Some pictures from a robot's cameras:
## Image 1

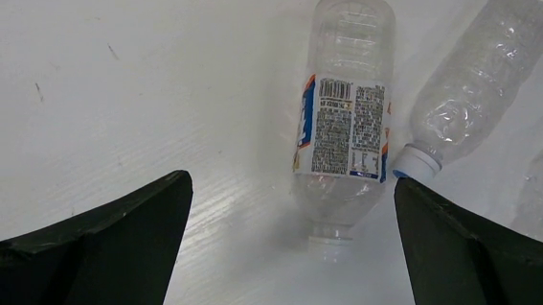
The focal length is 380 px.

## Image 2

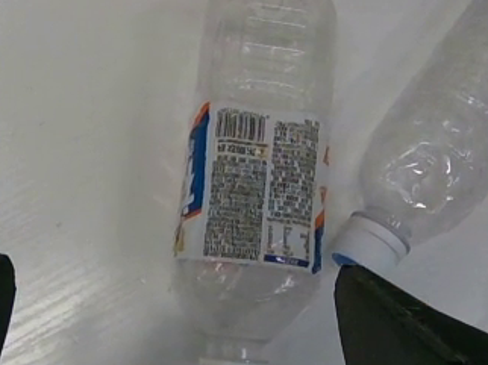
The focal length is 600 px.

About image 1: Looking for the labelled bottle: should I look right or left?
Right
